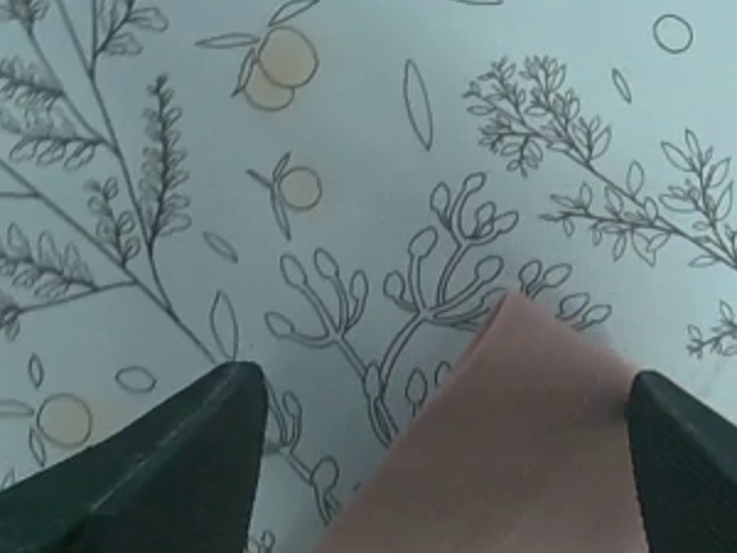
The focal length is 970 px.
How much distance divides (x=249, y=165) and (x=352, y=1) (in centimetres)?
3.0

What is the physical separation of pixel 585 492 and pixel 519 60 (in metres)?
0.071

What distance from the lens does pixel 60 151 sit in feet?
0.512

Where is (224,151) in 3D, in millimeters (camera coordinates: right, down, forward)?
(-22, -20, 155)

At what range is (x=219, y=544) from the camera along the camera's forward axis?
125mm

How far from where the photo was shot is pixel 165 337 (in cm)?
15.9

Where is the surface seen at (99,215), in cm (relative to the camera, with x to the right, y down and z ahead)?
(-4.3, -1.0, 15.7)

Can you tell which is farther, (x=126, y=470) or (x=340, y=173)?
(x=340, y=173)

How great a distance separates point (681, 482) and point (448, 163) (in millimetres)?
65

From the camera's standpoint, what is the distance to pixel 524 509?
157mm

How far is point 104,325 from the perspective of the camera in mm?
160

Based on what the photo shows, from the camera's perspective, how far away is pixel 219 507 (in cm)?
12.5

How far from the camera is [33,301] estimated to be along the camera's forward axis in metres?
0.160

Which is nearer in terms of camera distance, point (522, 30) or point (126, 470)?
point (126, 470)

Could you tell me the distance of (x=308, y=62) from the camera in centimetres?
15.2

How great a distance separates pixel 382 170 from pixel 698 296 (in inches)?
2.18

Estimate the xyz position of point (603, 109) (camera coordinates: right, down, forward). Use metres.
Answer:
(0.037, -0.027, 0.150)

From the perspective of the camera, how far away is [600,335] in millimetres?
155

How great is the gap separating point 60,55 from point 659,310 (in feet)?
0.340
